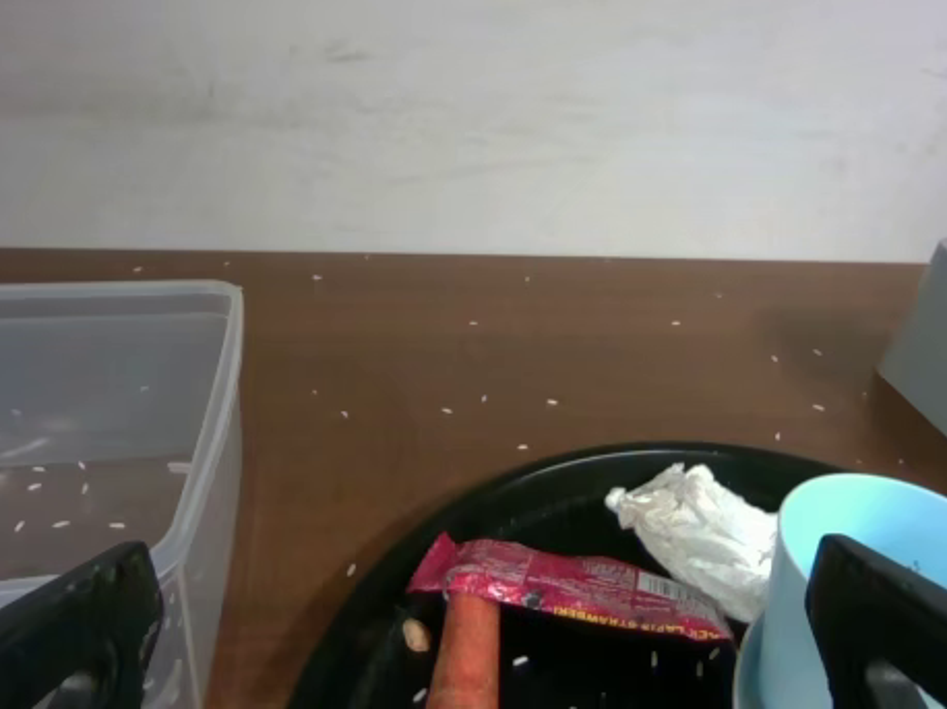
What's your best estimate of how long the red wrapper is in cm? It's about 12.0 centimetres long.
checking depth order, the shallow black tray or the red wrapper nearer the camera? Going with the red wrapper.
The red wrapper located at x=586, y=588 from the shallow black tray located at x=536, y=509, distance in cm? Close to 7.5 centimetres.
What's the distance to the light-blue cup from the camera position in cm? Around 23.6 centimetres.
